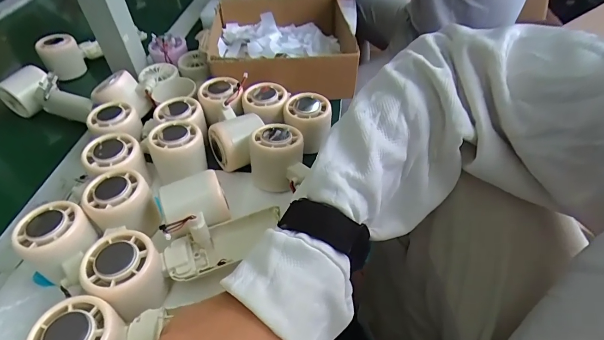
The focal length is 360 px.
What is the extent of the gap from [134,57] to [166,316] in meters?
0.382

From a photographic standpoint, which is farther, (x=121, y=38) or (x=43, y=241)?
(x=121, y=38)

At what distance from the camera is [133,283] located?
0.275 m

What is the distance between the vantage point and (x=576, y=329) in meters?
0.219

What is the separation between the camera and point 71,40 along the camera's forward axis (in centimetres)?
56.2

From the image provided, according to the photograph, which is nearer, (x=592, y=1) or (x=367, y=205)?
(x=367, y=205)

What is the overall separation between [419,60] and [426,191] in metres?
0.095

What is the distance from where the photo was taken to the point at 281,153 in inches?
14.08

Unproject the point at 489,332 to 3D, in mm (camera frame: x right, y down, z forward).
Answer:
(156, 135, 301)

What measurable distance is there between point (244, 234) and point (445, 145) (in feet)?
0.629

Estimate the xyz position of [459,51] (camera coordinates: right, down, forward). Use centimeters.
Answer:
(11.3, -8.5, 26.0)

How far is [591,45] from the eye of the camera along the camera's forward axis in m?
0.227

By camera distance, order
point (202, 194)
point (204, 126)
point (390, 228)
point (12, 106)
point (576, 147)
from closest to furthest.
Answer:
point (576, 147)
point (390, 228)
point (202, 194)
point (204, 126)
point (12, 106)

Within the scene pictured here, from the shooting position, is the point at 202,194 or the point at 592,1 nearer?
the point at 202,194

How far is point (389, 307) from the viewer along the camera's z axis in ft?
1.493

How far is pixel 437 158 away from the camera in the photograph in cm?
26.6

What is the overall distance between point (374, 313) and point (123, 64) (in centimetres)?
49.7

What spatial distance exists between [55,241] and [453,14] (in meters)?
0.781

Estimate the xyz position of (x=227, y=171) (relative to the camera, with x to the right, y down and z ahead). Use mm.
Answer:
(-86, 1, 415)

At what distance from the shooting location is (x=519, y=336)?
26.2cm

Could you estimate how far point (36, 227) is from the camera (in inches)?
11.94

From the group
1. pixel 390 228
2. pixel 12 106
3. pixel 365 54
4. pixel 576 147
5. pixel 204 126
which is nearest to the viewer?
pixel 576 147

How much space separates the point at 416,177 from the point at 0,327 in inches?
14.09
